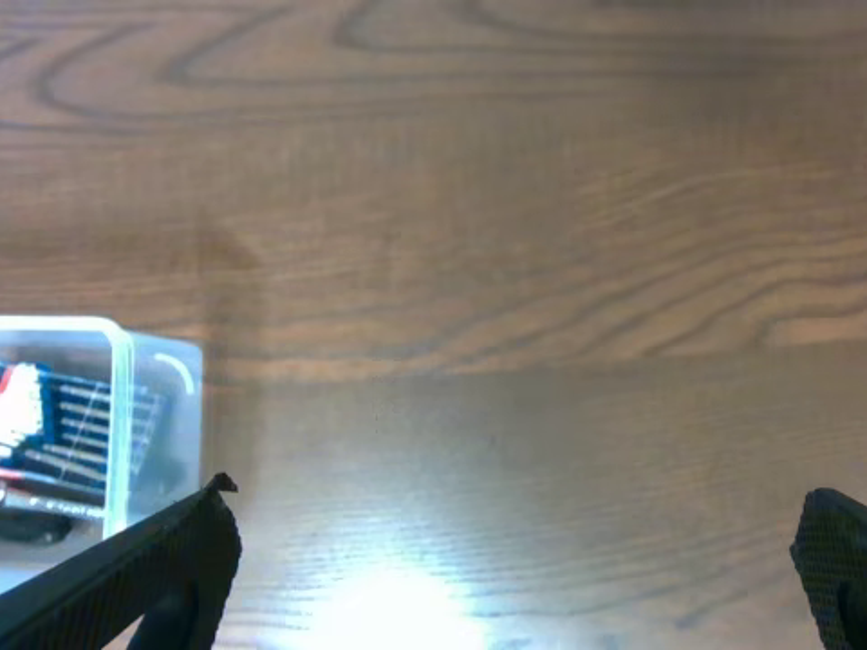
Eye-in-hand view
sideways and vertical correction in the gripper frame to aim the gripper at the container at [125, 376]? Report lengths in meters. You'd move 0.217m left and 0.091m down.
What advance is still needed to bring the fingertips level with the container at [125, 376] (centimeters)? 20.9cm ahead.
